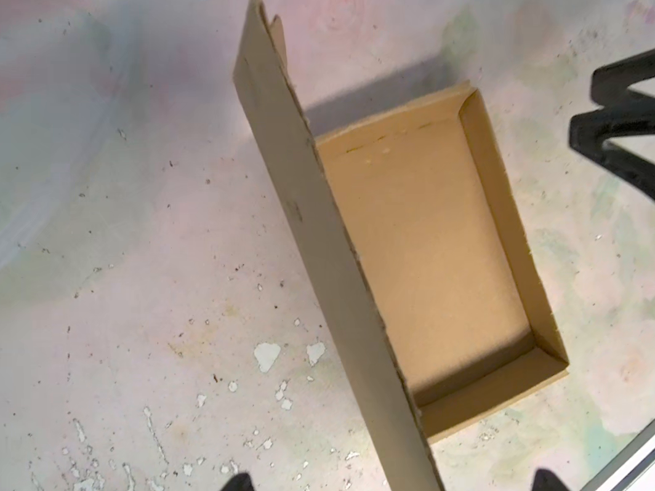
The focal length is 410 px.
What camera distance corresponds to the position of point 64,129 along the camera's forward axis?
0.315 m

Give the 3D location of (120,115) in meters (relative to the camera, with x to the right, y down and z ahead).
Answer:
(-0.139, -0.084, 0.315)

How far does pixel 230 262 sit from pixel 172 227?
0.151ft

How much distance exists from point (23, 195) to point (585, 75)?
42.3 centimetres

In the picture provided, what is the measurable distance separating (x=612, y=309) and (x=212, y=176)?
33.3 centimetres

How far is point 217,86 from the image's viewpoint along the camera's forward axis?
1.026ft

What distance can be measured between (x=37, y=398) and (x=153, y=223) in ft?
0.451

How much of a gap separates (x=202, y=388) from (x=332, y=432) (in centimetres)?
10.0

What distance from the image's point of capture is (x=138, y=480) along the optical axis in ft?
1.055

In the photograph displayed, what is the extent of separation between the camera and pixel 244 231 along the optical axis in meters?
0.315

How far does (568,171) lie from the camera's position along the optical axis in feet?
1.020

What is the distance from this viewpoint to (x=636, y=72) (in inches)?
6.18

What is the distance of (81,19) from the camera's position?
0.313m

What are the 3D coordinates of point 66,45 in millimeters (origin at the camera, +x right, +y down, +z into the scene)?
(-173, -127, 314)

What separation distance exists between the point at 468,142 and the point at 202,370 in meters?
0.254

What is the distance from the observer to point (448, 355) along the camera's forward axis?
0.315 metres

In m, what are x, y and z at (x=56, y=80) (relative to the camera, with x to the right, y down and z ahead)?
(-0.179, -0.105, 0.314)

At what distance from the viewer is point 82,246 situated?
1.041ft
